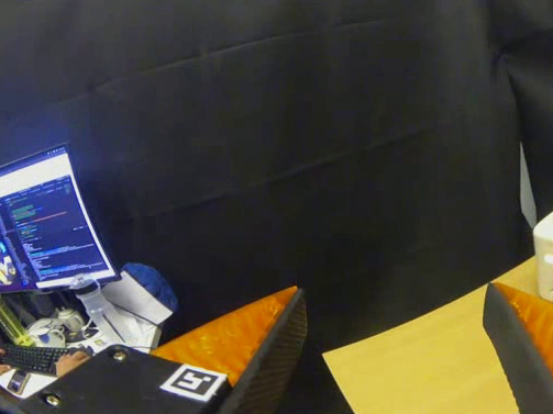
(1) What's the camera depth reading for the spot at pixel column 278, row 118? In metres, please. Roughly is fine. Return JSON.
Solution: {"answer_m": 0.82}
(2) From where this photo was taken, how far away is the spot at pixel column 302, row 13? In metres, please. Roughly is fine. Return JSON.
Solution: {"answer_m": 0.77}
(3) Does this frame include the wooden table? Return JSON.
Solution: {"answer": true}
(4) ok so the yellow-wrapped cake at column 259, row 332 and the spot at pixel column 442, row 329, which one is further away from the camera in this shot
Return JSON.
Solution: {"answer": null}
